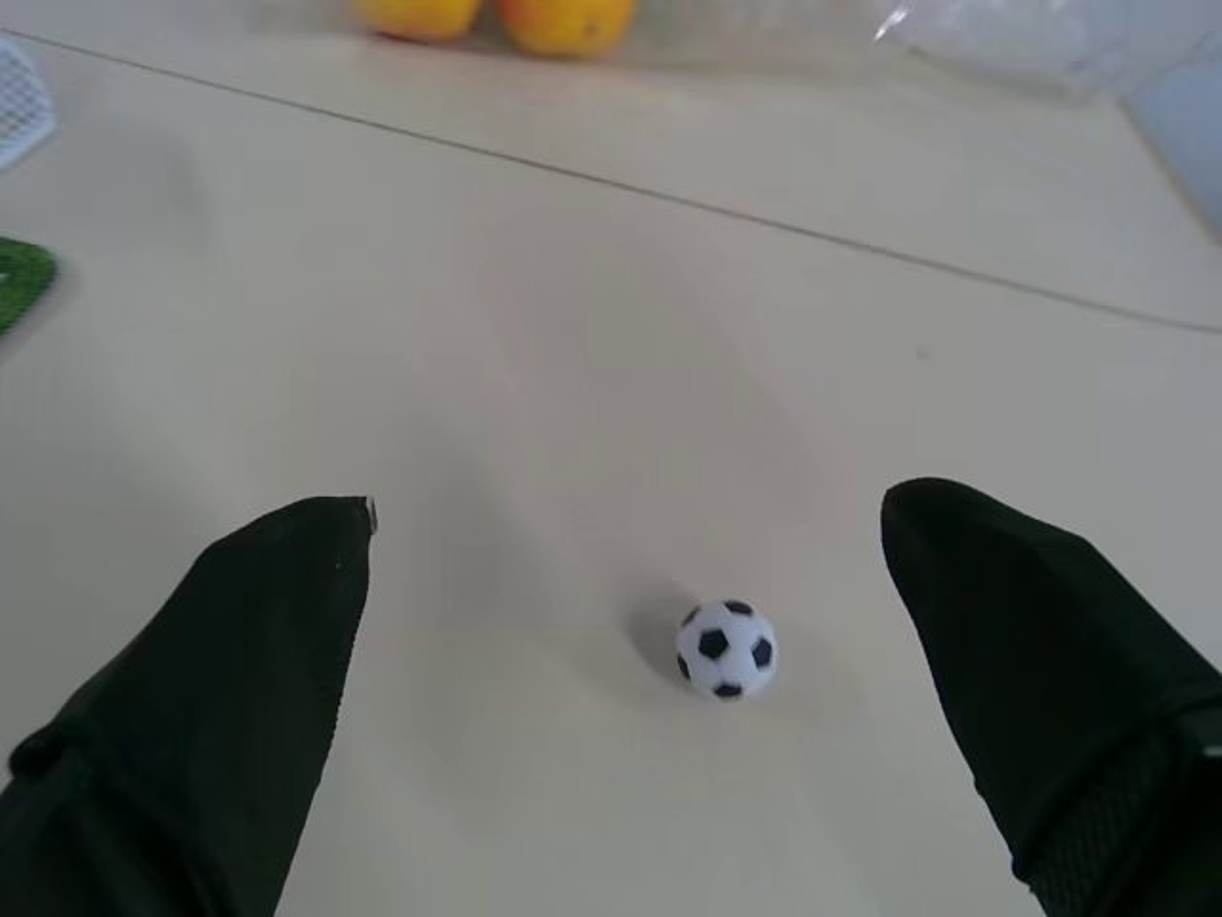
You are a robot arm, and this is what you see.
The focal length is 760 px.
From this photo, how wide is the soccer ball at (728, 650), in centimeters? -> The soccer ball at (728, 650): about 2.2 centimeters.
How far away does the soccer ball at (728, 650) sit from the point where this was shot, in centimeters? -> Estimated at 16.4 centimeters.
